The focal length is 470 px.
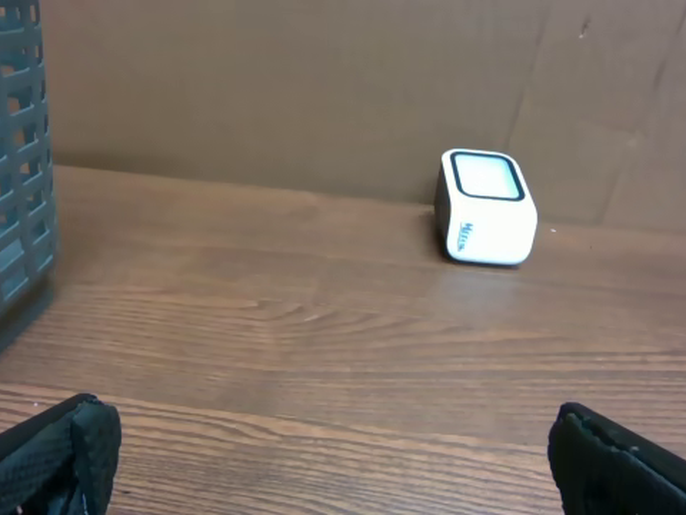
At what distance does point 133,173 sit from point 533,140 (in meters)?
0.521

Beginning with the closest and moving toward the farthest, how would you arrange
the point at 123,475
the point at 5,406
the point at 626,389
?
the point at 123,475 < the point at 5,406 < the point at 626,389

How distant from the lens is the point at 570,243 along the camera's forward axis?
56.0 cm

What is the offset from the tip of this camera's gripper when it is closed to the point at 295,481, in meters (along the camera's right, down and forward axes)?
(-0.024, 0.093, 0.166)

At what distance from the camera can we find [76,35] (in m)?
0.564

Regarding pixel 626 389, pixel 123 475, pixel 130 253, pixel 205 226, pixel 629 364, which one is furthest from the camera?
pixel 205 226

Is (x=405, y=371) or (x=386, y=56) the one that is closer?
(x=405, y=371)

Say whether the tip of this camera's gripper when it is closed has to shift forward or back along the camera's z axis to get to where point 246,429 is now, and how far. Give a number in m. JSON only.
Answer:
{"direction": "forward", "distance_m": 0.191}

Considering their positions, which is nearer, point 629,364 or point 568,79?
point 629,364

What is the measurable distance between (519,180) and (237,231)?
0.310m

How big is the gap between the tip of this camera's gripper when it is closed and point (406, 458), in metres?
0.210

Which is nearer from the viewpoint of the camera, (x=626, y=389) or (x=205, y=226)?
(x=626, y=389)

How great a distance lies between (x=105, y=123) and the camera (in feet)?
2.031

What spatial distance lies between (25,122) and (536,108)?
0.517m

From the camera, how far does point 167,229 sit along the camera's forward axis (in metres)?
0.496

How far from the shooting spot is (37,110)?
29.8cm

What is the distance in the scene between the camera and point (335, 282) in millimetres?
439

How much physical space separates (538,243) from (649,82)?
0.219 m

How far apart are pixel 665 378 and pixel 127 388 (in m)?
0.402

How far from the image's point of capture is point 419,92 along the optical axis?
56.0 cm

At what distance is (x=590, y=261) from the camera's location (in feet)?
1.723

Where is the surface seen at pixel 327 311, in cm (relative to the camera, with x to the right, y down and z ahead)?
(-1.3, 4.6, 40.0)

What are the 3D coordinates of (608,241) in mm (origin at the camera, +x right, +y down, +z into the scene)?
(324, -20, 574)

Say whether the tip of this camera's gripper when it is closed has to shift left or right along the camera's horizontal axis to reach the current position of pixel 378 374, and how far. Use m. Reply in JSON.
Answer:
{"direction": "right", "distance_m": 0.029}

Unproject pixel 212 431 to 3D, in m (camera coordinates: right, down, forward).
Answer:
(-0.081, 0.107, 0.283)

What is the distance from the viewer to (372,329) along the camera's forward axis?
38.4 centimetres

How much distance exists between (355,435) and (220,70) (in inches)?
18.47
